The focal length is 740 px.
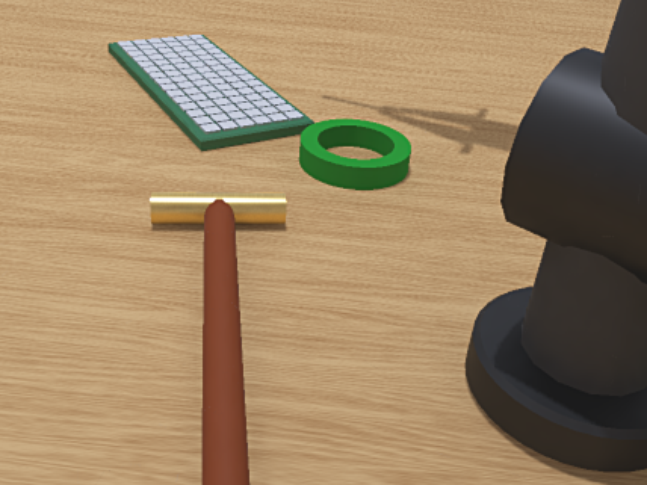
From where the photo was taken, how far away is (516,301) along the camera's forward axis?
50.8 cm

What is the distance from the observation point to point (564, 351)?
1.420ft

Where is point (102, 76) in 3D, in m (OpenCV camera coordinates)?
(-0.262, -0.197, 0.876)

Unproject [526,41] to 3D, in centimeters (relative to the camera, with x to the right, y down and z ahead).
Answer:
(31.2, -30.9, 113.5)

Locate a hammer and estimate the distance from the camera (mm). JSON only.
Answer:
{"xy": [221, 340], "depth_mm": 463}

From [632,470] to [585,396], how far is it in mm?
49

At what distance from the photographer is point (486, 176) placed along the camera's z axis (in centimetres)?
74.1

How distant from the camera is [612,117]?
1.204 ft

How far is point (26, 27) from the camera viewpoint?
996 mm

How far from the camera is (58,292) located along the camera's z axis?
0.530 metres

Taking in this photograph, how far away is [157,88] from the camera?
823mm

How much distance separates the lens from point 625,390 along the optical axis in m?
0.436

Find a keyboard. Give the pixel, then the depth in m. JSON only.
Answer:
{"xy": [209, 91], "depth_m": 0.820}
